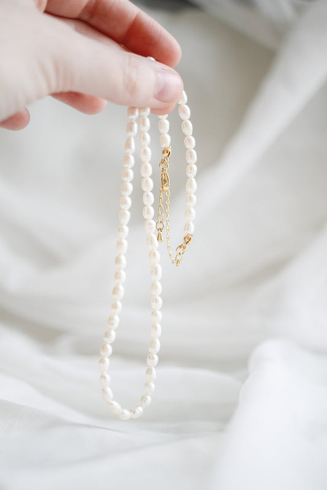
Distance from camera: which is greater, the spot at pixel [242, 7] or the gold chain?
the spot at pixel [242, 7]
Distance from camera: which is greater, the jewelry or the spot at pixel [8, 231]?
the spot at pixel [8, 231]
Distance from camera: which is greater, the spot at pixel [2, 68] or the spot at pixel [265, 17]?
the spot at pixel [265, 17]
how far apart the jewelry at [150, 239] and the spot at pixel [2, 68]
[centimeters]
~8.1 centimetres
